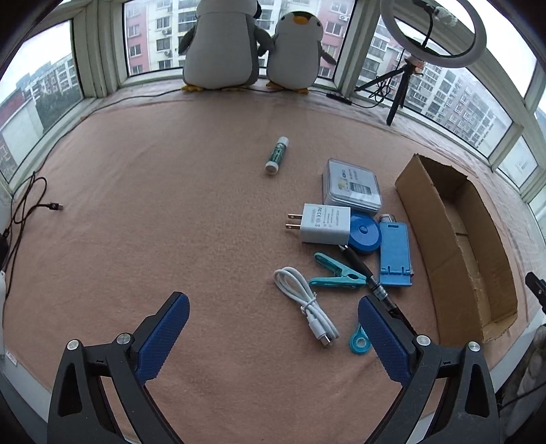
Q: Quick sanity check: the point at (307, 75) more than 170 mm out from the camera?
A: yes
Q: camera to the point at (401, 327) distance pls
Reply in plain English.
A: I'd say 73 mm.
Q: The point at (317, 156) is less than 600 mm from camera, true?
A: yes
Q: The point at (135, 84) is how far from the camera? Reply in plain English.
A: The point at (135, 84) sits about 410 mm away.
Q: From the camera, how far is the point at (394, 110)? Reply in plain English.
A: 402 mm from the camera.
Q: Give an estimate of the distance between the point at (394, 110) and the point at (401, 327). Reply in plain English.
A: Close to 542 mm.
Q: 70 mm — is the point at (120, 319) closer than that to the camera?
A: no
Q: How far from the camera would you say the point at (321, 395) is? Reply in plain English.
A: Its depth is about 132 mm.
